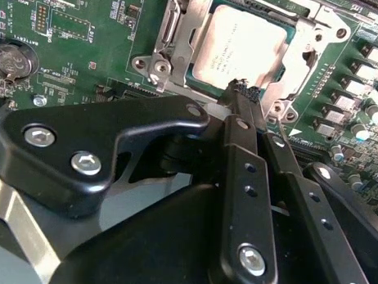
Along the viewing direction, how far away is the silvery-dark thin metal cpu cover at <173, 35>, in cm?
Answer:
Its depth is about 16.5 cm.
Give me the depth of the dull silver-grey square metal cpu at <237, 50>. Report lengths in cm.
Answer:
It's 16.2 cm away.
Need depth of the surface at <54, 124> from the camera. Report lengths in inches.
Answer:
It's 3.2 in away.
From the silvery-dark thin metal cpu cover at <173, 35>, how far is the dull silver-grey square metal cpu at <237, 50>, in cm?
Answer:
About 3.3 cm apart.
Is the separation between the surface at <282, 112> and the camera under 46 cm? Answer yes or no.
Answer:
Yes.
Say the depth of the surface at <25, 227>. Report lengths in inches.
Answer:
The depth is 2.9 in.
